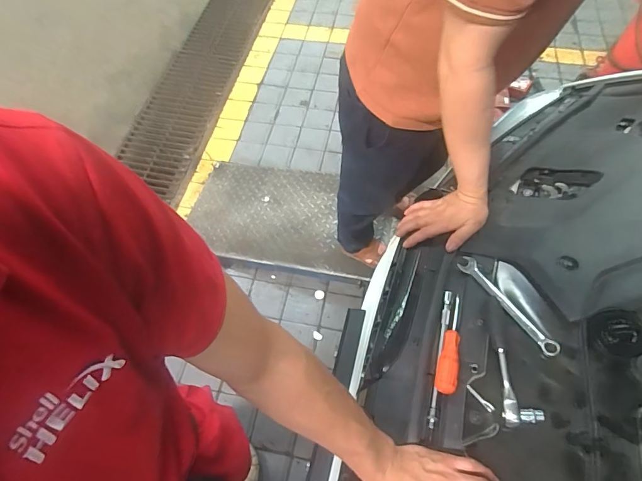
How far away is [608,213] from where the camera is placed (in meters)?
0.703

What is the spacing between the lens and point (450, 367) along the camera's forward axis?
585 millimetres

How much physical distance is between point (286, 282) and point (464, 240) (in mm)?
1045

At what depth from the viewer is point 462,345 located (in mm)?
628

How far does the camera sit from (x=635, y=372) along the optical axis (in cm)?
58.2

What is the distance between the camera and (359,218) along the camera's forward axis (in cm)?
124.6

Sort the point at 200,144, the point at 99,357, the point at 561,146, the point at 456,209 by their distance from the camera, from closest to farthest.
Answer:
1. the point at 99,357
2. the point at 456,209
3. the point at 561,146
4. the point at 200,144

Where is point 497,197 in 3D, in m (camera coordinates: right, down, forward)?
(0.339, -0.083, 0.762)

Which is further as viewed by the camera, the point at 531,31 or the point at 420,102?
the point at 420,102

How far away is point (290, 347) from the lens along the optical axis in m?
0.426

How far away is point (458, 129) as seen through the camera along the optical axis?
0.626 metres

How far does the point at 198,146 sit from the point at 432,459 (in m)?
1.970

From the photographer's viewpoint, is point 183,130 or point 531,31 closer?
point 531,31

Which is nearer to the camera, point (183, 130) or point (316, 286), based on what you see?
point (316, 286)

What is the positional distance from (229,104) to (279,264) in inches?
44.86

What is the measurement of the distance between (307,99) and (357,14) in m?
1.599

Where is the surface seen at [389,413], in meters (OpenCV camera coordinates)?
(0.109, 0.273, 0.626)

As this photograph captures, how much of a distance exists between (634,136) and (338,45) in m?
2.060

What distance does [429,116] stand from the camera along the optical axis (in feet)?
2.645

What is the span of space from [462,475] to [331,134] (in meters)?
1.814

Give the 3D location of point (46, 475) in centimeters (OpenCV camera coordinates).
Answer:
(-15.9, 13.6, 23.0)

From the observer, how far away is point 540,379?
22.93 inches

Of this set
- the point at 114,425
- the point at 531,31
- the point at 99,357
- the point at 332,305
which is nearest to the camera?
the point at 99,357
